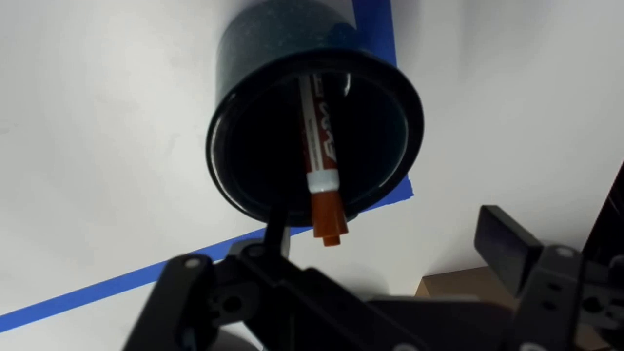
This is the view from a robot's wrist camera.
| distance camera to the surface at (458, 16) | 0.236 m |
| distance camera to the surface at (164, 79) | 0.226 m |
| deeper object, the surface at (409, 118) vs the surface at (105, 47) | The surface at (105, 47) |
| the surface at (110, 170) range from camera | 0.262 m |
